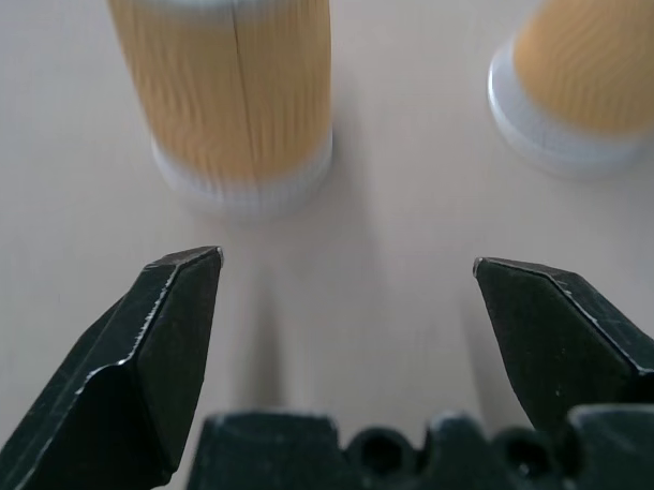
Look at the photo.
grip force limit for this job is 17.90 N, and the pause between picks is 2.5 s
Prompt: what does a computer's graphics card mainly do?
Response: it processes and renders the images that get shown on the screen.

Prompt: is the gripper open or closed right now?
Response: it's open, with a clear gap between the jaws.

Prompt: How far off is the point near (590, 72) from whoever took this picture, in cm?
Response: about 15.3 centimeters

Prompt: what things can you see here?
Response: two tan round objects with pale rims on a light surface, plus the dark gripper jaws.

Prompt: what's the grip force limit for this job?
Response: 17.90 N

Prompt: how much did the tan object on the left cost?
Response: can't tell from the photo

